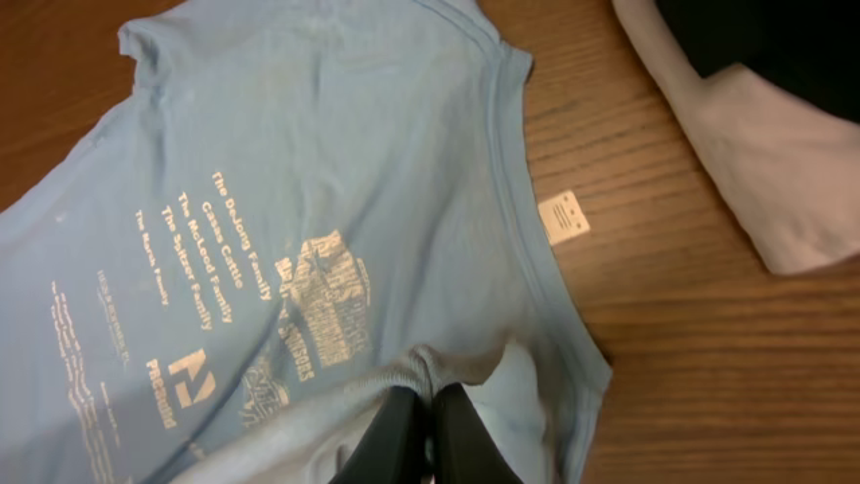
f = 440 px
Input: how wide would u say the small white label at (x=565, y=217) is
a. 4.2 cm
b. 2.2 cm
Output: b
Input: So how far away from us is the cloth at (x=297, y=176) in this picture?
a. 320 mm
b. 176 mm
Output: a
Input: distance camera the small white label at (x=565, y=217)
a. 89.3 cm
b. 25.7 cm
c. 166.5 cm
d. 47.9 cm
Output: b
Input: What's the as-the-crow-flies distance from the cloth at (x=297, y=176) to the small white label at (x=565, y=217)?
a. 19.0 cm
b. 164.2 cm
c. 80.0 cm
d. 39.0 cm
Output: a
